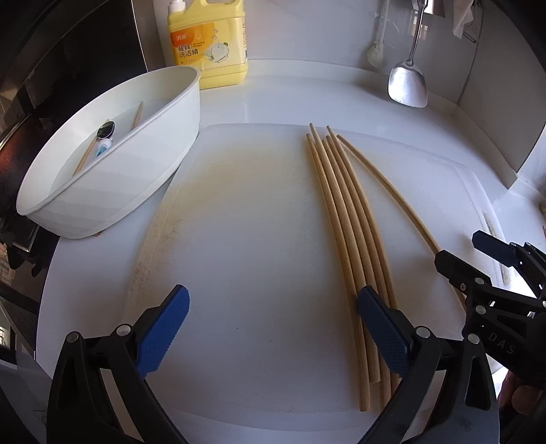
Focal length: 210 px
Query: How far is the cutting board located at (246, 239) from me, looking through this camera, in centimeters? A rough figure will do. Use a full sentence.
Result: The distance from the camera to the cutting board located at (246, 239) is 14 cm.
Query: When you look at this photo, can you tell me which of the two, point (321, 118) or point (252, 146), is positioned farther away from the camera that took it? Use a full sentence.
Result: Comparing point (321, 118) with point (252, 146), the object at greater depth is point (321, 118).
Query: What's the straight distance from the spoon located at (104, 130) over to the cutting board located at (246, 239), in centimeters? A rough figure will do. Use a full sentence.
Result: The spoon located at (104, 130) and the cutting board located at (246, 239) sit about 28 cm from each other.
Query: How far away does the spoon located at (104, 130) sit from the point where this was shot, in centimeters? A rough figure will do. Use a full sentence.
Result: The camera is separated from the spoon located at (104, 130) by 21 cm.
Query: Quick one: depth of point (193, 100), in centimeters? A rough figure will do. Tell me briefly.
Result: The distance between the lens and point (193, 100) is 17 cm.
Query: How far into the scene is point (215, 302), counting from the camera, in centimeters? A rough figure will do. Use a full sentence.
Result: From the viewpoint of this photo, point (215, 302) is 12 cm away.
